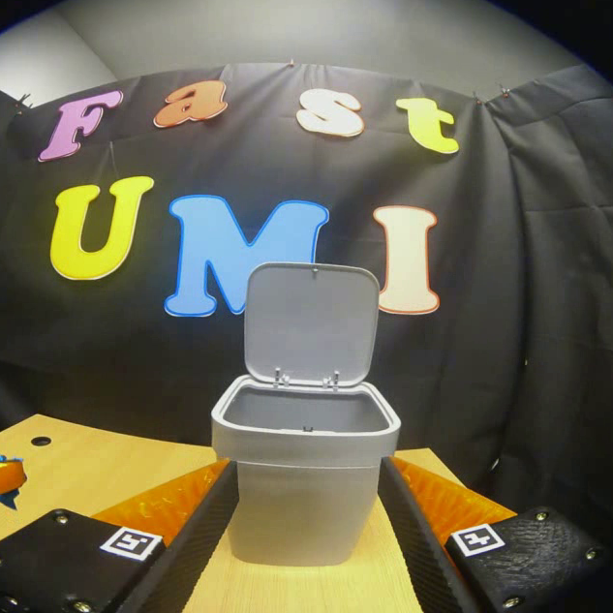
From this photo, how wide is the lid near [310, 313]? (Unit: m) 0.193 metres
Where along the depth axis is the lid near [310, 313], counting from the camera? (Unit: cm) 44.2 centimetres
